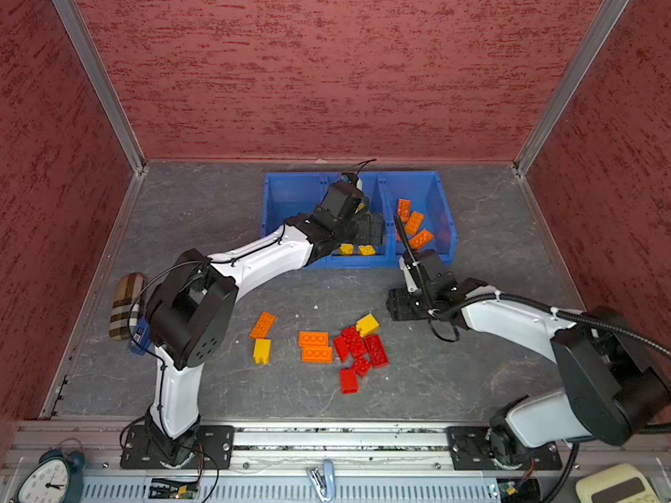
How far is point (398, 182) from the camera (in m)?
1.072
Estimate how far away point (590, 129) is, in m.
0.978
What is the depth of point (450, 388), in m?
0.833
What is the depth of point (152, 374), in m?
0.852
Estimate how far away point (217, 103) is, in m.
1.104
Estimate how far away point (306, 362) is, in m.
0.864
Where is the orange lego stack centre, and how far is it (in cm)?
(315, 346), 87.9 cm
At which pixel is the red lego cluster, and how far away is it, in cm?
(368, 351), 86.3 cm
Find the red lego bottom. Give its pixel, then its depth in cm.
(349, 382), 82.5 cm
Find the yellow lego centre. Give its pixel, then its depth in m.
(367, 325), 0.891 m
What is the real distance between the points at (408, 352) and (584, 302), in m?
0.491
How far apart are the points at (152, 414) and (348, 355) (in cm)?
40.5
